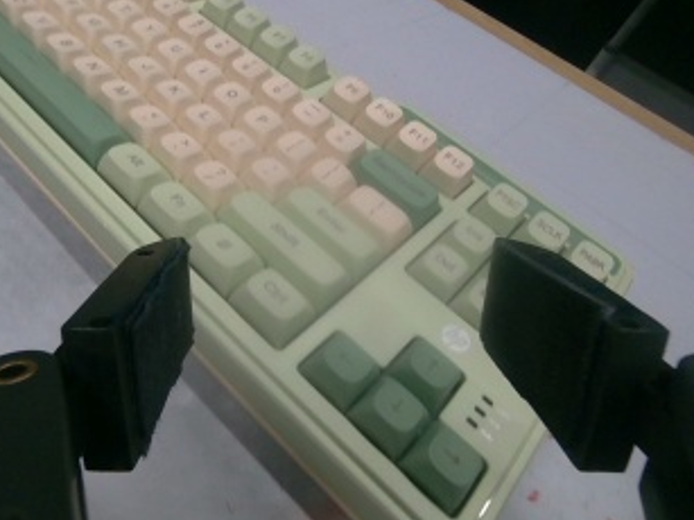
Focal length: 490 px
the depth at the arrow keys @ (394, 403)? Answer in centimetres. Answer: The arrow keys @ (394, 403) sits about 13.9 centimetres away.
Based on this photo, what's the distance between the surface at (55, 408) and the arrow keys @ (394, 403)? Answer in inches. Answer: About 3.8 inches apart.
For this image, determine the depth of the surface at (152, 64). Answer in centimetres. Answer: Close to 20.1 centimetres.
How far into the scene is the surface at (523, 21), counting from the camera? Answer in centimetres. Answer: It's about 160.7 centimetres away.
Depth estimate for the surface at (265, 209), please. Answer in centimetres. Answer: The depth is 16.9 centimetres.
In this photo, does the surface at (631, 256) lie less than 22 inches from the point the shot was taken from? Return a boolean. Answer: True
